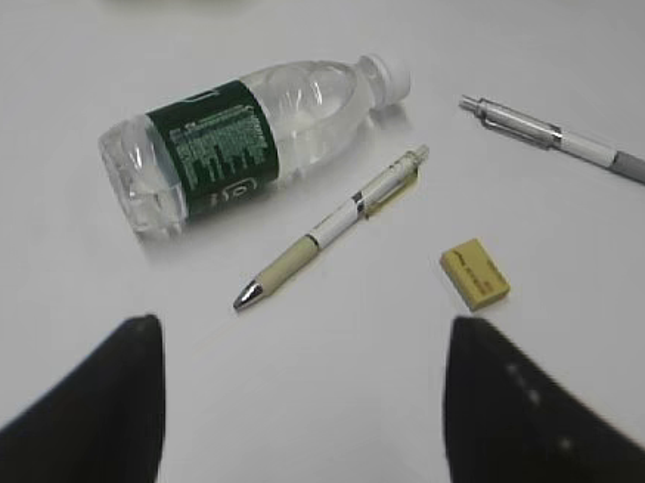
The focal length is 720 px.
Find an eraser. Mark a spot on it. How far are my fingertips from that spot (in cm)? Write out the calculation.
Where the fingertips would meet: at (303, 387), depth ≈ 12.0 cm
Eraser: at (476, 275), depth ≈ 37.2 cm
Forward = object depth − fingertip depth = 37.2 − 12.0 = 25.2 cm
Right of the fingertips ≈ 9.4 cm
Down from the fingertips ≈ 1.7 cm
Total distance = √(forward² + right² + down²) = √(25.2² + 9.4² + 1.7²) = 26.9 cm
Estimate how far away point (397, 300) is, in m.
0.374
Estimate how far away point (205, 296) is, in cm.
37.3
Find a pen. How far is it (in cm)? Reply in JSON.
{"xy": [331, 228], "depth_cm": 38.9}
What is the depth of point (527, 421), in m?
0.085
